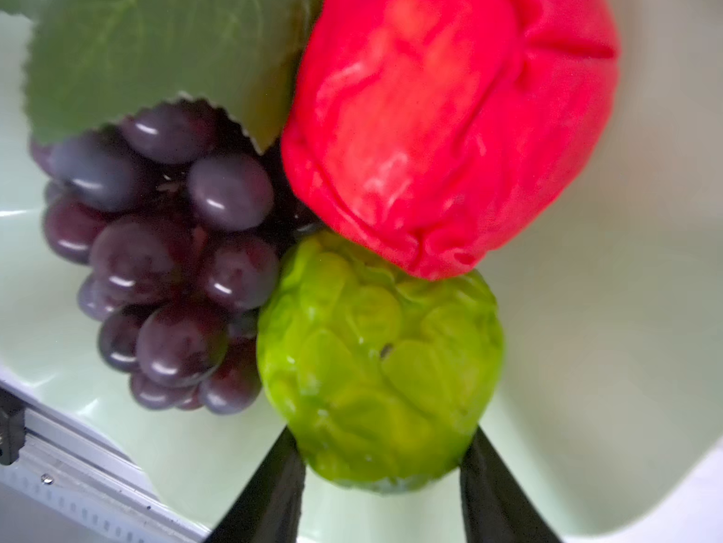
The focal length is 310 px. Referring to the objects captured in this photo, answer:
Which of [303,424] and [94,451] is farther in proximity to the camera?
[94,451]

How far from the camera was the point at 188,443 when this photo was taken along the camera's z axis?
130 mm

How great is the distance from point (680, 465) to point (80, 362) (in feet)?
0.61

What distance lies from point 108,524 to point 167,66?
0.38 metres

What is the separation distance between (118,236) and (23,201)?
0.207 ft

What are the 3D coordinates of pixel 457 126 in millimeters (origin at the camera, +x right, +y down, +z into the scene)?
(17, -23, 51)

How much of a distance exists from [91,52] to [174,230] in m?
0.03

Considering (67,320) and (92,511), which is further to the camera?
(92,511)

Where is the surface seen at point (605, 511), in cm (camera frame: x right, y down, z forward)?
(6.5, 6.0, 8.2)

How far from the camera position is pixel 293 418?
7.8cm

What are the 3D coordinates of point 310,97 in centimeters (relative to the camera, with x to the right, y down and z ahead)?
(-1.0, -3.2, 6.1)

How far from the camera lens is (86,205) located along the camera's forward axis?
0.249 feet

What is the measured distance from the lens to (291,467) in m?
0.08

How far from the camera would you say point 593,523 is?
3.28 inches

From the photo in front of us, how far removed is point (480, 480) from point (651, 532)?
0.601 feet

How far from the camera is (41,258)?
0.11 meters

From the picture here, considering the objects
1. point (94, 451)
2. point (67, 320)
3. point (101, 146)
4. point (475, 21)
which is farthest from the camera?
point (94, 451)

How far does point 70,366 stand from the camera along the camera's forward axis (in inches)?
4.74

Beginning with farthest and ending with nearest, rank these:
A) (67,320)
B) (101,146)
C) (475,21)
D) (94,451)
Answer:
(94,451), (67,320), (101,146), (475,21)

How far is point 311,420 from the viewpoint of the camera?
76mm

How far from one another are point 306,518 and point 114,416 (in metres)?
0.08

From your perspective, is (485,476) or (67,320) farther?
(67,320)

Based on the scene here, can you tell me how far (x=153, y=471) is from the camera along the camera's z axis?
127mm
